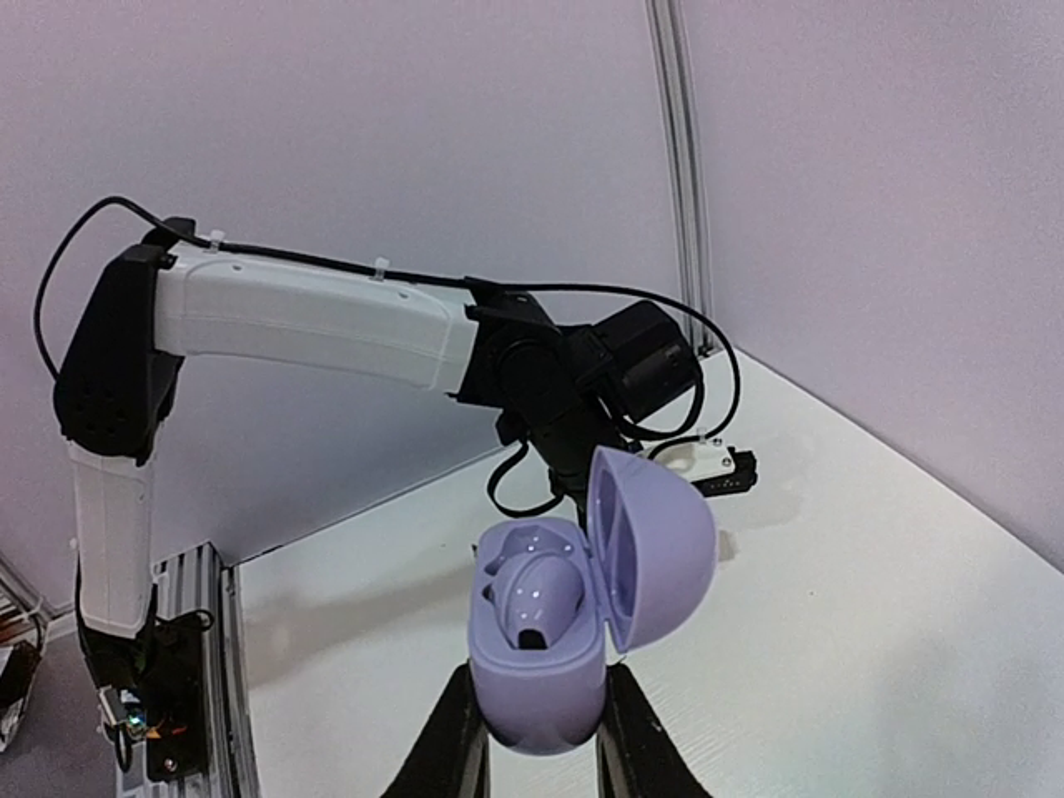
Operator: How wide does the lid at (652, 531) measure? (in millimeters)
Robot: 20 millimeters
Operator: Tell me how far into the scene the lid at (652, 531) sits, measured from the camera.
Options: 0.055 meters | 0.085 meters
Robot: 0.085 meters
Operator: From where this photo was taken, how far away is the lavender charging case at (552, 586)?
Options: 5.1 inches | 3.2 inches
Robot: 3.2 inches
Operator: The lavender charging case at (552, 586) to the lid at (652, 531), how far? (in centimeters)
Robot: 1.8 centimeters
